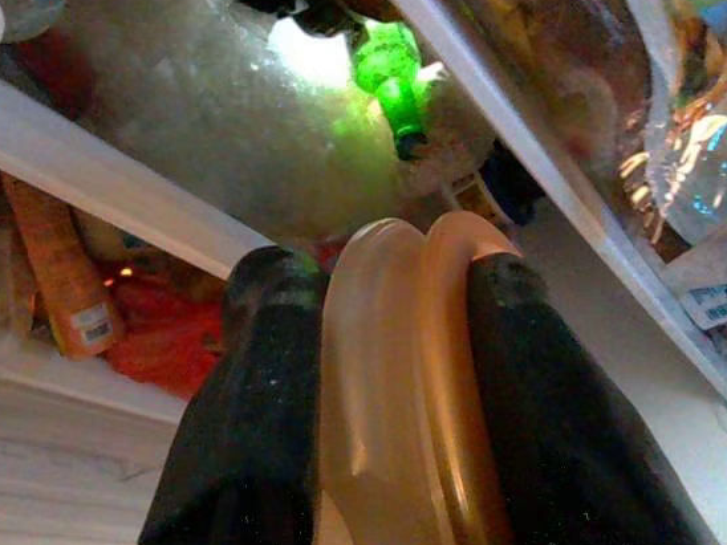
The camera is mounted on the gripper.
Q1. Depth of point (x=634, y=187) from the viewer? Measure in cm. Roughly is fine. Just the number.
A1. 20

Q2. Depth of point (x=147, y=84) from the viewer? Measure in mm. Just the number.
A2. 360

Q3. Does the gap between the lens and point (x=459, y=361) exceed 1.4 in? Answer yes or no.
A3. Yes

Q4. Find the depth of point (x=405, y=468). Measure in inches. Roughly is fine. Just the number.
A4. 3

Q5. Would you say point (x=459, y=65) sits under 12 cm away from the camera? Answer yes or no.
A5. No

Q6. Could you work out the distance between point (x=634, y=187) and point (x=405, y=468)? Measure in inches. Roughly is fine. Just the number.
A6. 7

